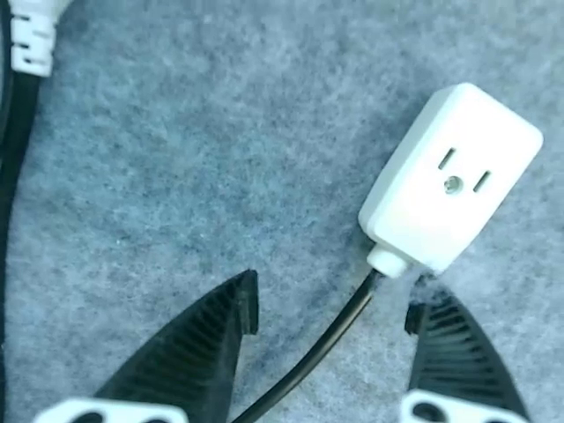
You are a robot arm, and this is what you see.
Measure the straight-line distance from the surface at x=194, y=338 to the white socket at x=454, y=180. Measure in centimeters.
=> roughly 8.0 centimetres
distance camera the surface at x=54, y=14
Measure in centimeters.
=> roughly 10.9 centimetres
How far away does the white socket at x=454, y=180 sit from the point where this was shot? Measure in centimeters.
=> roughly 11.0 centimetres
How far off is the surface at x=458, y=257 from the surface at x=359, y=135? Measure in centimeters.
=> roughly 5.3 centimetres
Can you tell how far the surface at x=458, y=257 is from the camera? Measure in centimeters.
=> roughly 13.3 centimetres
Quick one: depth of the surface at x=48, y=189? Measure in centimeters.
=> roughly 12.3 centimetres
